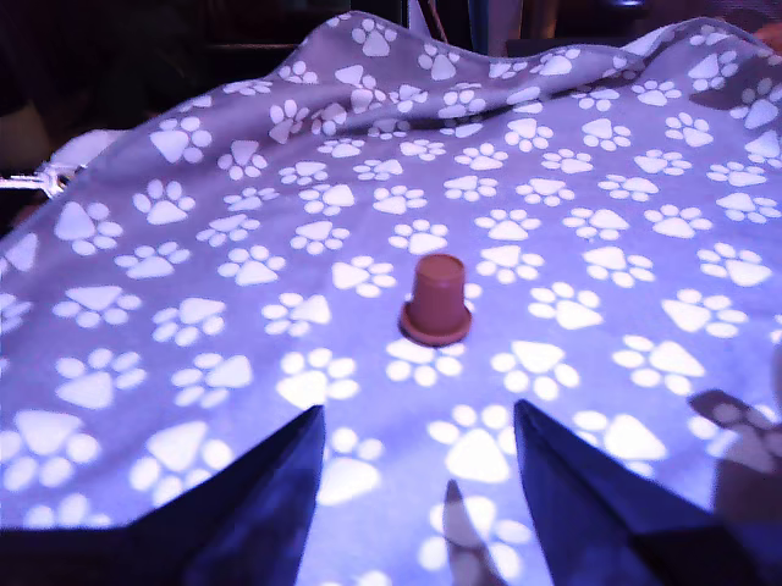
Depth of the reddish-brown coffee capsule from the viewer?
[A] 5.4 cm [B] 45.8 cm [C] 22.5 cm [D] 11.1 cm
Answer: C
Depth of the paw-print table cloth from the viewer?
[A] 12.7 cm [B] 56.5 cm [C] 26.8 cm
Answer: C
Let's figure out how wide the reddish-brown coffee capsule is.
[A] 2.4 cm [B] 1.2 cm
Answer: A
What's the end-to-end length of the reddish-brown coffee capsule?
[A] 1.9 cm [B] 3.8 cm [C] 7.5 cm
Answer: B
